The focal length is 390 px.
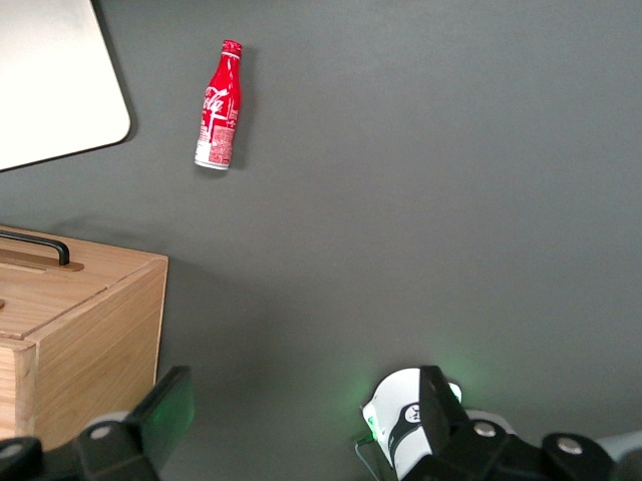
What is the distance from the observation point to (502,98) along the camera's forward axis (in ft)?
2.015

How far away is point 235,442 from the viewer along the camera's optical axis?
74.4 cm

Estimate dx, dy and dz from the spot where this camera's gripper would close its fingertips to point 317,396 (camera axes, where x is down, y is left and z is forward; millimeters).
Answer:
(239, 5, 570)

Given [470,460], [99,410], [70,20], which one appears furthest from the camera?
[70,20]

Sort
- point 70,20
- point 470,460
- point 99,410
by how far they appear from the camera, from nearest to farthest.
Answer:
point 470,460 → point 99,410 → point 70,20

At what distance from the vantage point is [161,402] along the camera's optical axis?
0.375 feet

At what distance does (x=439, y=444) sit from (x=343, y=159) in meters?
0.559

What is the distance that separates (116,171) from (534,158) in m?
0.688

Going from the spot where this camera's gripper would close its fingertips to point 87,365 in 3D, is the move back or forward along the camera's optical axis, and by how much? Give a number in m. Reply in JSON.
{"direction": "forward", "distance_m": 0.280}

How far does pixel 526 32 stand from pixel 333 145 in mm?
344

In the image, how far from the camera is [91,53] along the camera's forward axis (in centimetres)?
58.7

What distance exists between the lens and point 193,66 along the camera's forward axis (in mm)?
597

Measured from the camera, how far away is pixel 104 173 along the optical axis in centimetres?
62.9

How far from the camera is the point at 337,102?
0.612 meters

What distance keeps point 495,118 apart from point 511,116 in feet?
0.086

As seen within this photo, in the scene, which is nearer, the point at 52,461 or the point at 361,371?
the point at 52,461

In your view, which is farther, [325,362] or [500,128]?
[325,362]

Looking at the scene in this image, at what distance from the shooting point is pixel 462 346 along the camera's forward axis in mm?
709

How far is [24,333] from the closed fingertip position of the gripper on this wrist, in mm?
324

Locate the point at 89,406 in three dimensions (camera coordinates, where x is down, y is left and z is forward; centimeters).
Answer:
(19.7, 28.1, 45.6)

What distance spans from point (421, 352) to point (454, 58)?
0.503m

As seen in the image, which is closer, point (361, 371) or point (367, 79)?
point (367, 79)

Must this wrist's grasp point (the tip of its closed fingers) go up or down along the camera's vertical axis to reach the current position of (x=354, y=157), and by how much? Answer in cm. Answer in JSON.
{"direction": "up", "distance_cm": 18.9}

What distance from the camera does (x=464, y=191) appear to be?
646 mm

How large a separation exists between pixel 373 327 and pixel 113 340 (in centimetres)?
41.4

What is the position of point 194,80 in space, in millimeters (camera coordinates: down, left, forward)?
(-252, 206, 602)

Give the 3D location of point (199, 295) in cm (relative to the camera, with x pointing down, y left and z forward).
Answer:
(9.5, 22.2, 67.8)
